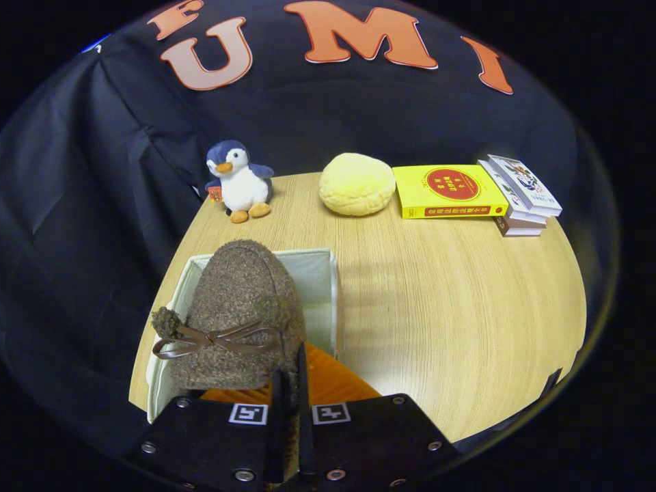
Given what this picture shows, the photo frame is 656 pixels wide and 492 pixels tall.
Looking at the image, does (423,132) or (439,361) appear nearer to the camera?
(439,361)

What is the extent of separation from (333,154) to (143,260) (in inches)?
31.93

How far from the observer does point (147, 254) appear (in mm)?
662

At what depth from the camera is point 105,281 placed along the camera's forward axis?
43.5 centimetres

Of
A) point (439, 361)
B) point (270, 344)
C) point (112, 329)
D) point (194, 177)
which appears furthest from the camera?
point (194, 177)

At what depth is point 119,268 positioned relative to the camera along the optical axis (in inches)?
20.03

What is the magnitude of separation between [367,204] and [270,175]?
0.771 ft

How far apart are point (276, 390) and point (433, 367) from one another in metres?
0.304

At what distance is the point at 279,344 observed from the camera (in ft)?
0.364

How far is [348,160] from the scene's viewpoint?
45.3 cm

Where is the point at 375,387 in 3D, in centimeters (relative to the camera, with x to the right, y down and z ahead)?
(8.2, 23.7, 26.5)

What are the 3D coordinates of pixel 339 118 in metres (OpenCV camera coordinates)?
(0.049, -0.416, 0.545)

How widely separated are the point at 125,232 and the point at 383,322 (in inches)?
33.82

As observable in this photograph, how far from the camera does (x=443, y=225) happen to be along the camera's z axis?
1.476 ft

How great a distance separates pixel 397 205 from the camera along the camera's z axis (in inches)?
19.56

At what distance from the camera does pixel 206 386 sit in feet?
0.259

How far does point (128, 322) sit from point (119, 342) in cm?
9.6

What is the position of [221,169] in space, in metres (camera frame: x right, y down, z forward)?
(-0.228, -0.199, 0.427)

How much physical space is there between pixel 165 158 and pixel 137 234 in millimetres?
357

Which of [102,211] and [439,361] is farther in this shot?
[102,211]

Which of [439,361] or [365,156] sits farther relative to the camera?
[365,156]

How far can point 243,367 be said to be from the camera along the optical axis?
0.092 metres

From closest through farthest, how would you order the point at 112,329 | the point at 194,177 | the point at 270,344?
the point at 270,344 → the point at 112,329 → the point at 194,177
